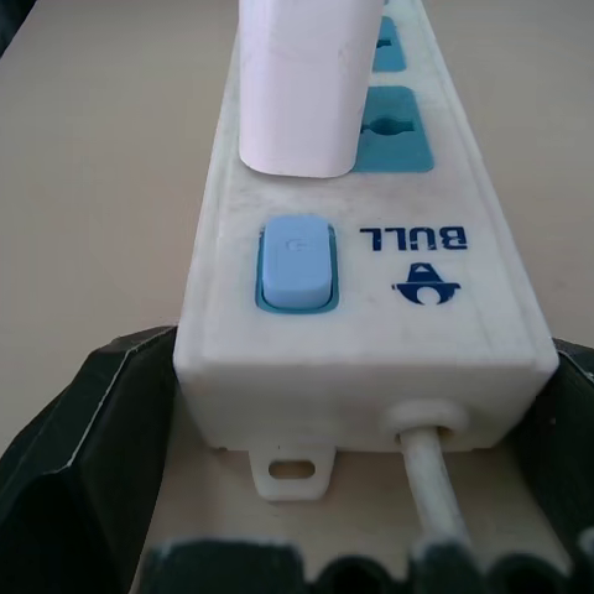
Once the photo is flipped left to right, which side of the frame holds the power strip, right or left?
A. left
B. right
A.

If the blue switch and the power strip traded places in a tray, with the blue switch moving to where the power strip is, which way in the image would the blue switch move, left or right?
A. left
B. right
B.

